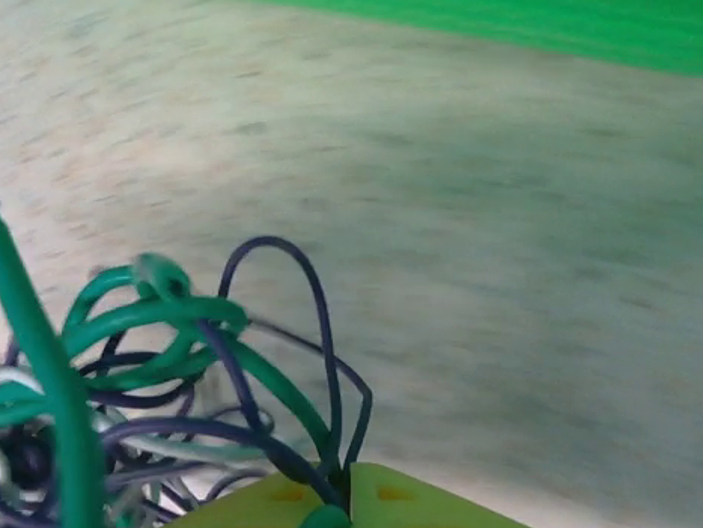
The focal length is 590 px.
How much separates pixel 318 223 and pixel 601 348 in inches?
3.01

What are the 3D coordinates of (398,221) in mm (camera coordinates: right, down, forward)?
(12, -11, 153)

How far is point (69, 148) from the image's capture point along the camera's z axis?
18.1cm

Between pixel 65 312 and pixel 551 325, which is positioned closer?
pixel 551 325

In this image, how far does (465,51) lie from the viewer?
0.503ft

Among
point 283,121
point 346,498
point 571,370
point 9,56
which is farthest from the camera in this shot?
point 9,56

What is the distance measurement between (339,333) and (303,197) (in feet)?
0.125

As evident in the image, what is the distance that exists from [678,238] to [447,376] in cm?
6.2

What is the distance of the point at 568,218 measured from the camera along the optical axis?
0.143 meters

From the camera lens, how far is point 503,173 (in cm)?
14.8

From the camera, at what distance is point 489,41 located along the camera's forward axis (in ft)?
0.498

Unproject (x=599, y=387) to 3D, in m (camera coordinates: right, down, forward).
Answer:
(0.058, 0.029, 0.137)

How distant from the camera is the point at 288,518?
7.2cm

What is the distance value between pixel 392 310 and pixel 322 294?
0.062 feet

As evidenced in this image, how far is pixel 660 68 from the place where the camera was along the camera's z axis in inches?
5.55

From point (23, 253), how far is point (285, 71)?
0.328 ft

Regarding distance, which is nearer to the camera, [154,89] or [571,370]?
[571,370]

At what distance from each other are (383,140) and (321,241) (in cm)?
3.1

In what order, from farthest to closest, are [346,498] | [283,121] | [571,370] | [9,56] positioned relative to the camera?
1. [9,56]
2. [283,121]
3. [571,370]
4. [346,498]

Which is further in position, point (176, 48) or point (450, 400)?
point (176, 48)

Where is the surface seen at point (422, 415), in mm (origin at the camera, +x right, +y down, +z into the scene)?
(18, 38, 146)

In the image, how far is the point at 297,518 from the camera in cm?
7.2

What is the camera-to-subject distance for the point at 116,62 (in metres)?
0.180
